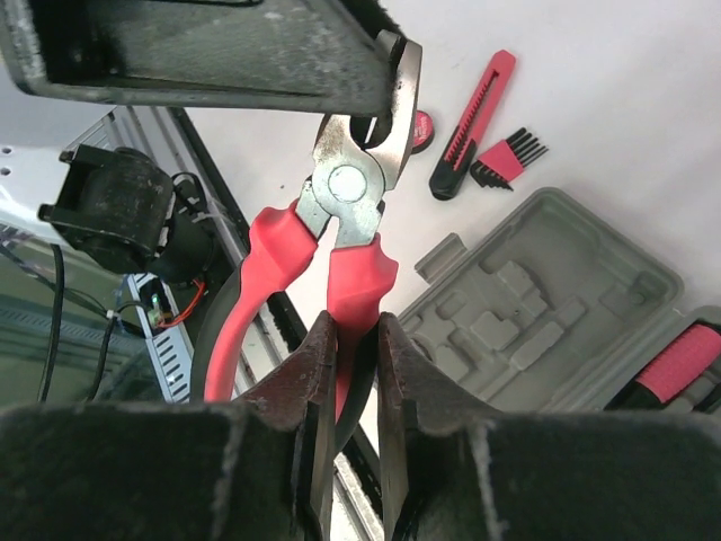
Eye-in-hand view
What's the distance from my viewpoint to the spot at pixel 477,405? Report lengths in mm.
75 mm.
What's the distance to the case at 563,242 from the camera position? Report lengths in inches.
13.0 in.
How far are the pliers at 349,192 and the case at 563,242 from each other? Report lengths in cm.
26.2 cm.
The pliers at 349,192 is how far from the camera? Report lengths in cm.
12.0 cm.
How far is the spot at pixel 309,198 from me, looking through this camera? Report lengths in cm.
12.4 cm.
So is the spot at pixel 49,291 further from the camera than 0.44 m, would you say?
Yes.
